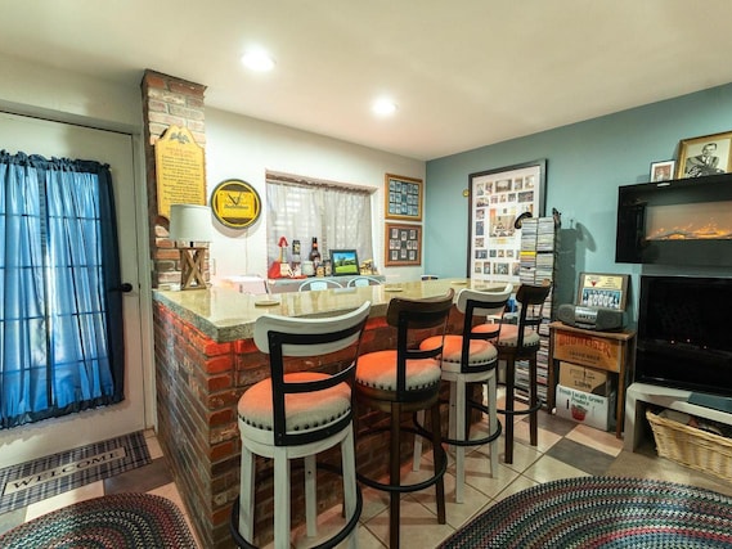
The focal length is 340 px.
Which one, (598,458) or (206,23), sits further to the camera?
(598,458)

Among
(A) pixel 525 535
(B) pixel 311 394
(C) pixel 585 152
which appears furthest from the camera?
(C) pixel 585 152

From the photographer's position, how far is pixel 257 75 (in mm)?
2189

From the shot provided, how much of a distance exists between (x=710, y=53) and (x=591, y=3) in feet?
3.28

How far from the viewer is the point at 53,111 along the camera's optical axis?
81.6 inches

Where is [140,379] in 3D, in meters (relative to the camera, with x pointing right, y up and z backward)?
(-1.68, -0.79, -2.55)

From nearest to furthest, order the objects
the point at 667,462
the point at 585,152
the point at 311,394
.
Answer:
the point at 311,394 < the point at 667,462 < the point at 585,152

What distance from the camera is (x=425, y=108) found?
2712 mm

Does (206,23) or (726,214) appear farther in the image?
(726,214)

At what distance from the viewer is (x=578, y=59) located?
1.98 m

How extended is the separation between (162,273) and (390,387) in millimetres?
1763

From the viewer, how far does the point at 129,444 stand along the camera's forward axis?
2.35 meters

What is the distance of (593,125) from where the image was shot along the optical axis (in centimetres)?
287

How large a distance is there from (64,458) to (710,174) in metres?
4.62

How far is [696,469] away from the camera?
79.8 inches

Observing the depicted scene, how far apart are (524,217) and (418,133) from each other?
133 cm

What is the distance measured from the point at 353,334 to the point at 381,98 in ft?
6.81

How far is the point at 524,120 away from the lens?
2.93 m

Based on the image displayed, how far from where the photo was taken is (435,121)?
2.98 m

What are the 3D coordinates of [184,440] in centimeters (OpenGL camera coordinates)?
(-90, -82, -169)

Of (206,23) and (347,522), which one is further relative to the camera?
(206,23)

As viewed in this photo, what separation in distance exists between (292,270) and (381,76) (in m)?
1.90

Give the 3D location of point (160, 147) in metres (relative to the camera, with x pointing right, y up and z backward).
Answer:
(-1.30, 0.81, -2.16)
